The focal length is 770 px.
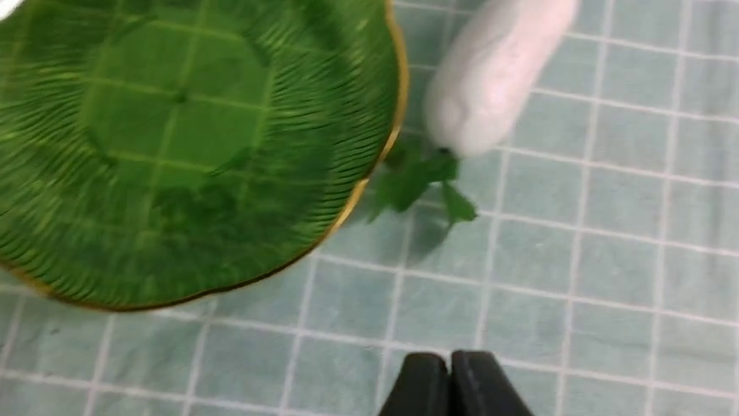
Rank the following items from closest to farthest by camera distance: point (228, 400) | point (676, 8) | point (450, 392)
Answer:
point (450, 392) < point (228, 400) < point (676, 8)

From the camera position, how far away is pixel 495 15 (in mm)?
402

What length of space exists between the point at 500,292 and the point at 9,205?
10.22 inches

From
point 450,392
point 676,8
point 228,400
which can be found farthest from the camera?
point 676,8

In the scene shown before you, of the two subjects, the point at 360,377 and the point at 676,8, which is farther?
the point at 676,8

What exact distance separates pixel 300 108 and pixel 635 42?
20.6 cm

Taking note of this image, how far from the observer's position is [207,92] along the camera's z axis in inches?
17.52

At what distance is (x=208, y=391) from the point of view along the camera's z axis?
0.40 metres

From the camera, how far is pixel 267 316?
40.9 cm

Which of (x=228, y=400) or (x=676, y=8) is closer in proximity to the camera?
(x=228, y=400)

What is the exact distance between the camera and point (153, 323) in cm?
40.8

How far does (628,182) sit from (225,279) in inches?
9.09

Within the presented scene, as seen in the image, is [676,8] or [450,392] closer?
[450,392]

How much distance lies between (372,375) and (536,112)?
0.584ft

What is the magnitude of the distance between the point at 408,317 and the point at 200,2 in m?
0.22

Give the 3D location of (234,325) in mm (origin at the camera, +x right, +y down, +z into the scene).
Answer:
(-70, 61, 408)

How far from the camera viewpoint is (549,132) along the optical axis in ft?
1.45

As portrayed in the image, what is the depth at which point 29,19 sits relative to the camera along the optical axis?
0.45 meters

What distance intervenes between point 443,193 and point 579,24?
14.5cm

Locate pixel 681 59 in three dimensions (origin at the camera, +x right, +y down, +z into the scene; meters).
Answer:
(0.189, -0.090, 0.456)

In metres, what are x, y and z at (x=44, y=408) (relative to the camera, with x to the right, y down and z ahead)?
(-0.160, 0.100, 0.396)

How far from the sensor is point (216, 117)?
441 millimetres

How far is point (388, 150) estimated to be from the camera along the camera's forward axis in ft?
1.32
